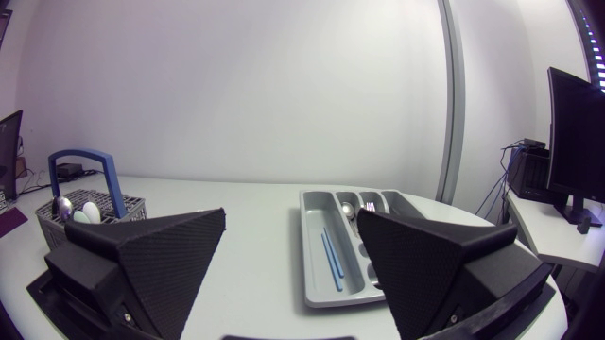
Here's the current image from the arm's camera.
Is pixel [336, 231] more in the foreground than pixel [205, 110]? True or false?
true
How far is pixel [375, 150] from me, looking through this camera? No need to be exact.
81 cm
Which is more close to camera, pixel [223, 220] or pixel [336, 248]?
pixel [223, 220]
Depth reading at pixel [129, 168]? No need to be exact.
79 cm
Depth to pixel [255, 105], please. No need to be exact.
76 cm
